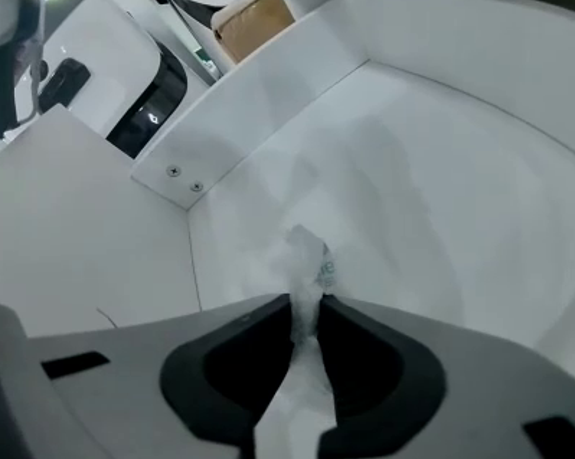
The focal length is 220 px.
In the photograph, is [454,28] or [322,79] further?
[322,79]

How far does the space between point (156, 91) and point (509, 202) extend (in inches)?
27.64

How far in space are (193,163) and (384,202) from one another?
18.8cm

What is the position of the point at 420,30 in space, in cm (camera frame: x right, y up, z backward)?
(9.3, 14.0, -9.7)

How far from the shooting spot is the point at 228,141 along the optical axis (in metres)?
0.21

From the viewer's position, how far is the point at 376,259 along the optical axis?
12.5 centimetres

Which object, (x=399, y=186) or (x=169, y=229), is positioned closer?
(x=399, y=186)

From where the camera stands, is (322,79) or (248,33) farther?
(248,33)

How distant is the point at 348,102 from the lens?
180mm

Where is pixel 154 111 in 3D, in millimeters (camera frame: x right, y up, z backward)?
(-365, 298, -486)

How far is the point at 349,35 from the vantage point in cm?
15.9

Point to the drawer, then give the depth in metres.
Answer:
[503, 110], 0.089 metres

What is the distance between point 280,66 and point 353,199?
0.14m

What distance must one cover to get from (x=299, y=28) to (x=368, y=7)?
0.215 feet

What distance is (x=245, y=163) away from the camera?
0.23 metres

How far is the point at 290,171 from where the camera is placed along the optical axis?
0.19 m

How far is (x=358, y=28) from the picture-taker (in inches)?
5.83

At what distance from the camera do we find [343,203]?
14.9cm
